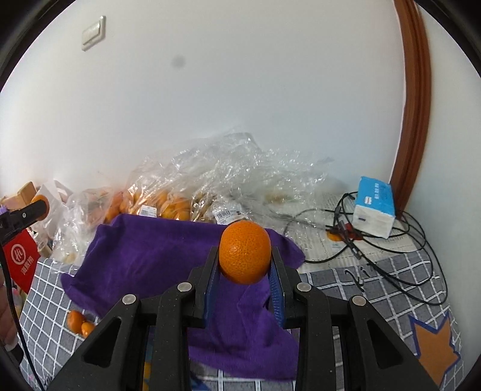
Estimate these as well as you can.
Relative to the grey checked cover near (376, 289), the dimpled orange near (244, 251) is on the left in the image.
the dimpled orange near (244, 251) is the destination; in depth from the camera, the grey checked cover near (376, 289) goes closer
the depth move for the dimpled orange near (244, 251) to reach the purple towel near (156, 259), relative to the camera, is farther
